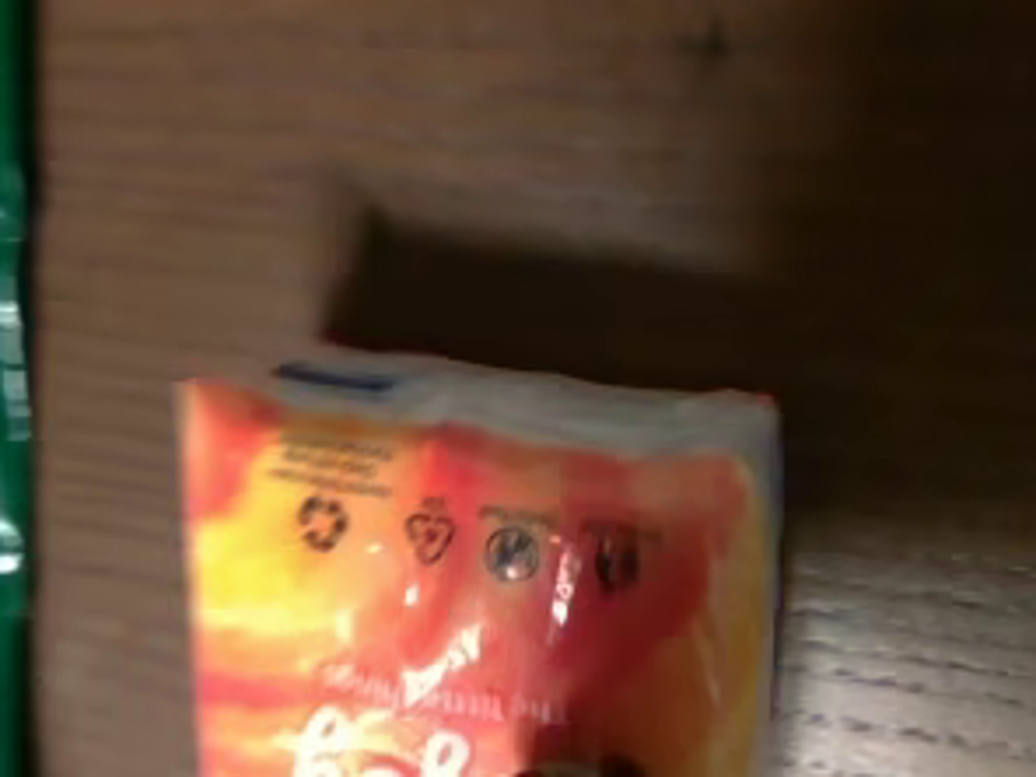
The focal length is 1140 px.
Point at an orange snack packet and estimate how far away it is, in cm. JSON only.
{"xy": [484, 537], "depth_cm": 9.5}
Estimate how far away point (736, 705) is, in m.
0.098
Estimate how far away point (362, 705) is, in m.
0.102
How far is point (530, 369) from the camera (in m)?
0.117
